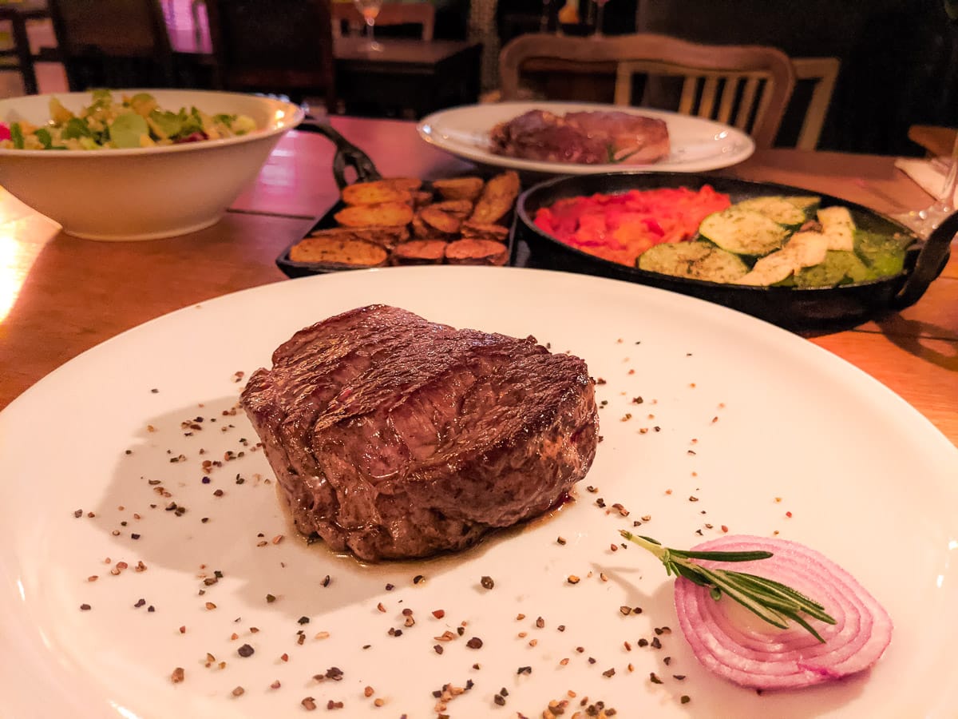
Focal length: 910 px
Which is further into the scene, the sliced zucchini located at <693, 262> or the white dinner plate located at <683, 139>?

The white dinner plate is deeper.

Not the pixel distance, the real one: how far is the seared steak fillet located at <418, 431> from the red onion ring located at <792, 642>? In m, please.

Somewhere around 0.124 meters.

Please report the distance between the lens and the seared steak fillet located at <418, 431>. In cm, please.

Roughly 28.7 centimeters.

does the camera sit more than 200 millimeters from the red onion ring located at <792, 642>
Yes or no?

yes

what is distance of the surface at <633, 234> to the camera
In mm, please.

I'd estimate 473 millimeters.

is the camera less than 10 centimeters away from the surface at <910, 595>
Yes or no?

no

